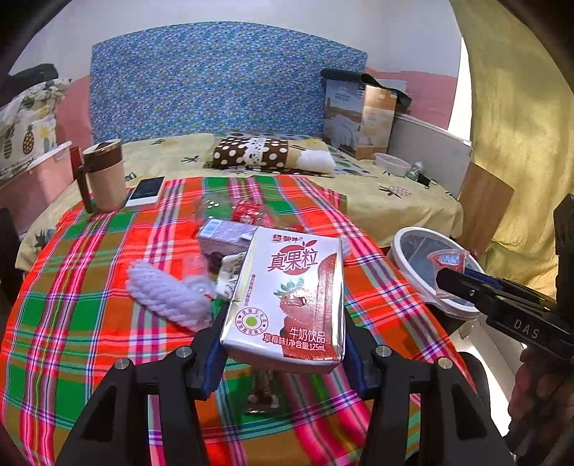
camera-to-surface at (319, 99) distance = 127.5 cm.
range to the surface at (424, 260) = 45.1 cm.
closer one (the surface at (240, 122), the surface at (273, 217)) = The surface at (273, 217).
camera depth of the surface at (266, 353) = 8.3 cm.
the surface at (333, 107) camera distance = 120.8 cm.
